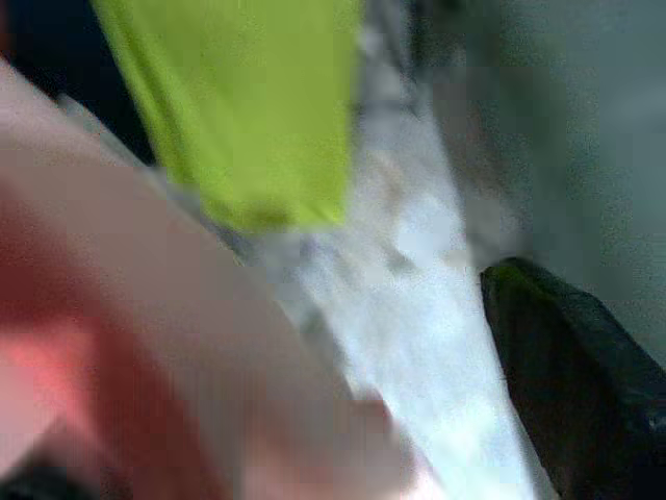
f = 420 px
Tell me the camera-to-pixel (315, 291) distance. About 81.7 cm.
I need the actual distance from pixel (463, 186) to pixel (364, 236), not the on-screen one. About 23.1 cm.
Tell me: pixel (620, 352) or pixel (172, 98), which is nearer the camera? Pixel (620, 352).
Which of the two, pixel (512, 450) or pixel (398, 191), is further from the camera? Pixel (398, 191).
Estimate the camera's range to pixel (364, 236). About 84.8 cm.
